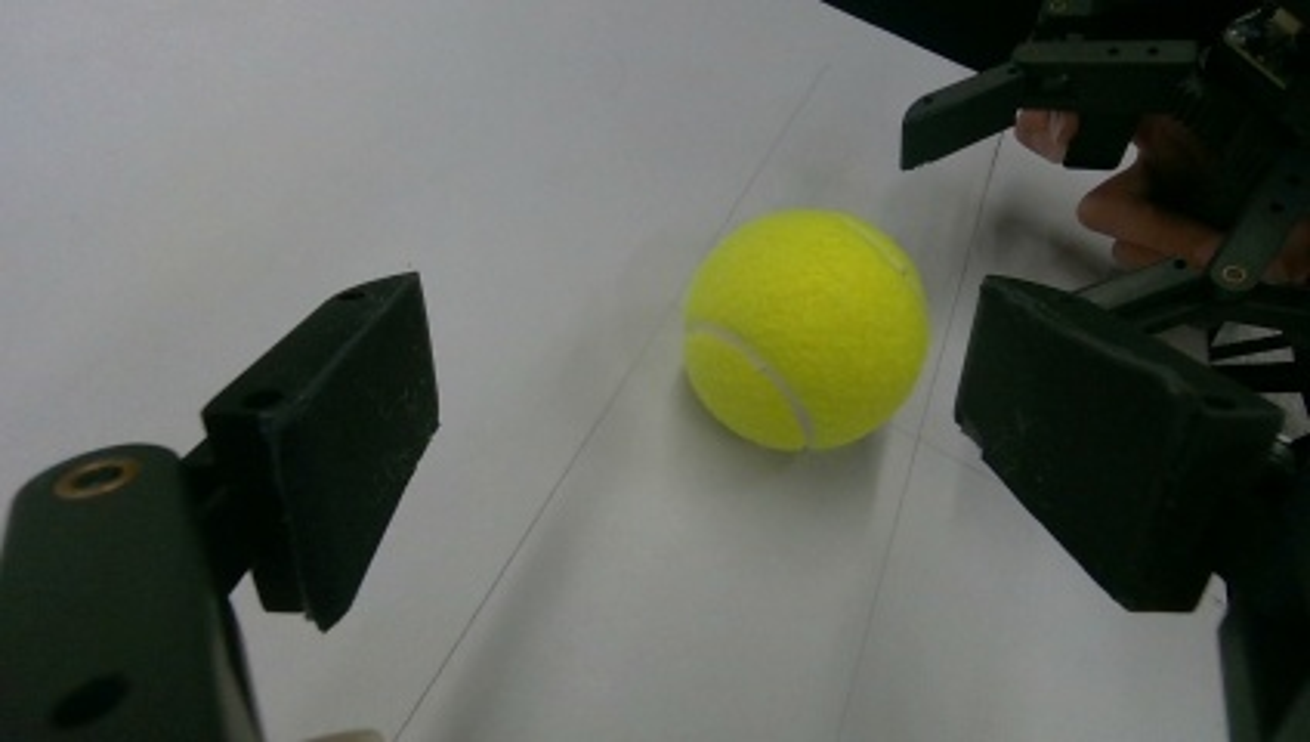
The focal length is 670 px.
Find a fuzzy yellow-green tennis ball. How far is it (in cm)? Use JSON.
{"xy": [801, 313], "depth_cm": 15.6}
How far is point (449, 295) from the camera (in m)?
0.207
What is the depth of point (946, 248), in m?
0.277
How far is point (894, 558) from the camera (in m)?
0.193
